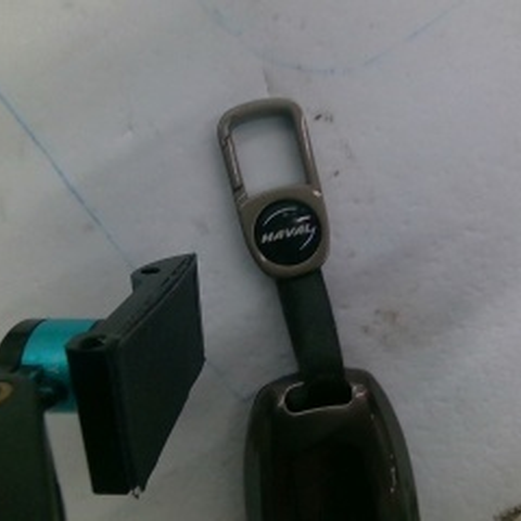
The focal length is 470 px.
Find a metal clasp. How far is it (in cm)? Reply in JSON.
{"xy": [263, 153], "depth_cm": 11.8}
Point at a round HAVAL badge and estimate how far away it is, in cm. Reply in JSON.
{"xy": [287, 233], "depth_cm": 11.1}
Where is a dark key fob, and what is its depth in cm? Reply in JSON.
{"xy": [328, 456], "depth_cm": 10.5}
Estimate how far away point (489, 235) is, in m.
0.126
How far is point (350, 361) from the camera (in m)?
0.123
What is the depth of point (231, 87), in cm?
11.7
